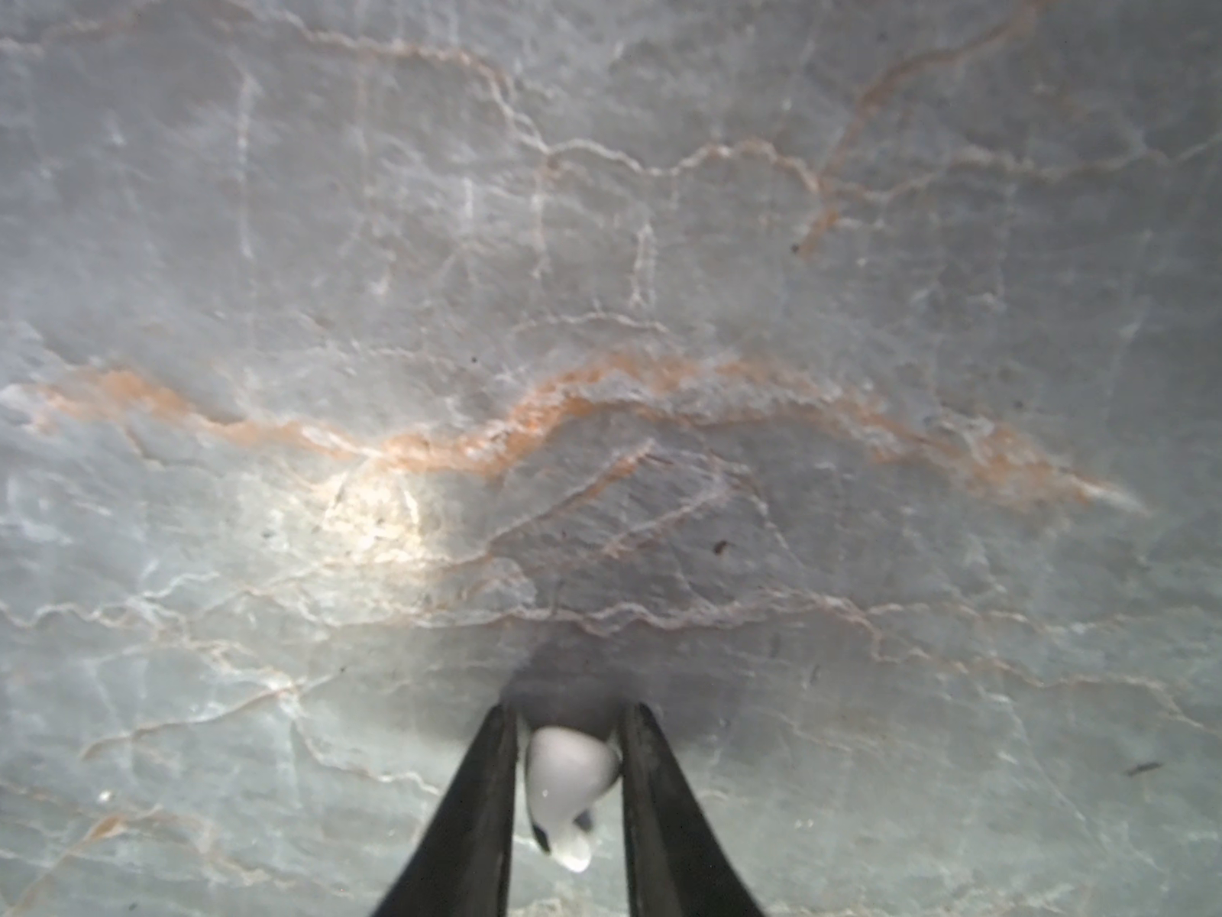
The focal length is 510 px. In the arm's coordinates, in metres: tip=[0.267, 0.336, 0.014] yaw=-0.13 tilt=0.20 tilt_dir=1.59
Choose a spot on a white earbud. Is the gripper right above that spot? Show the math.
White earbud: pixel (570, 762)
Spot straight below the gripper: (560, 734)
Offset right in the image ≈ 0.002 m
Offset up in the image ≈ 0.000 m
Image right, in the arm's axes = (cos(yaw), sin(yaw)) = (cos(-0.13), sin(-0.13)) = (0.992, -0.130)
Image up, in the arm's axes = (-sin(yaw), cos(yaw)) = (0.130, 0.992)
Move = offset right * image right + offset up * image up = 0.002 * (0.992, -0.130) + 0.000 * (0.130, 0.992) = (0.002, 0.000) m
Target = tip + move = (0.267, 0.336) + (0.002, 0.000) = (0.269, 0.336) m
Distance to move = sqrt(0.002^2 + 0.000^2) = 0.002 m
Lined up (within 0.02 m)? 0.002 < 0.02, so yes
